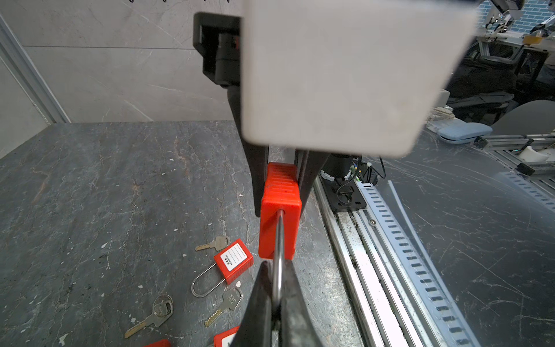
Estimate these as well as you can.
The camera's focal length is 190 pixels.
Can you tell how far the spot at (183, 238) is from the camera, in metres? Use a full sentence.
In camera coordinates, the spot at (183, 238) has a depth of 0.324 metres.
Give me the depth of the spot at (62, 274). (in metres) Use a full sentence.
The camera is separated from the spot at (62, 274) by 0.276 metres.
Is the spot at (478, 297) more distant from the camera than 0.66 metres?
no
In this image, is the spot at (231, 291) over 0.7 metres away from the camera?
no
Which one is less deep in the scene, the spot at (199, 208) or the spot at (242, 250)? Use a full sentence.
Comparing the spot at (199, 208) with the spot at (242, 250), the nearer to the camera is the spot at (242, 250).
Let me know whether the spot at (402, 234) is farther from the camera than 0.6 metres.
no
